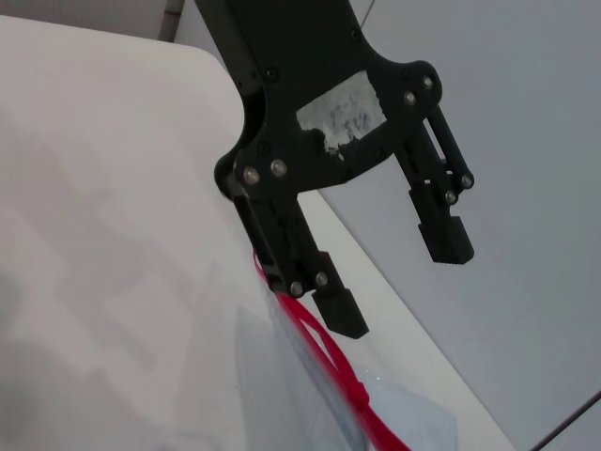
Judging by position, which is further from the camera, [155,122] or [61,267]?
[155,122]

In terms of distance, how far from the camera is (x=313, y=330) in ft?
1.462

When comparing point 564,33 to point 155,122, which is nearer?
point 564,33

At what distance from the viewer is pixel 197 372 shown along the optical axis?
369 mm

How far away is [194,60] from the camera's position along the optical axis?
721mm

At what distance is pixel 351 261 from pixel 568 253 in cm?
20.6

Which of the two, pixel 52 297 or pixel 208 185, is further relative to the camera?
pixel 208 185

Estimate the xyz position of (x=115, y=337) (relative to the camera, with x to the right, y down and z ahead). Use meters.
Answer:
(-0.121, 0.070, 0.361)

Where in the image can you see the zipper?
(329,352)

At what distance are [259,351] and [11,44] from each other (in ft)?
1.336

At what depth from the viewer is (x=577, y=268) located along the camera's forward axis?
0.424 metres

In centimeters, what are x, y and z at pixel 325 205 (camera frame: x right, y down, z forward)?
(2.1, -2.4, 63.2)

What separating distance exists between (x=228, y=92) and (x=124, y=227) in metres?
0.304

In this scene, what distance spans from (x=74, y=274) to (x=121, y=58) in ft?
1.127

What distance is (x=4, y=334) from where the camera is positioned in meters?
0.330

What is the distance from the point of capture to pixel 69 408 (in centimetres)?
31.5

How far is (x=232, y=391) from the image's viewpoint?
0.369m

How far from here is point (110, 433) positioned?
1.031 feet
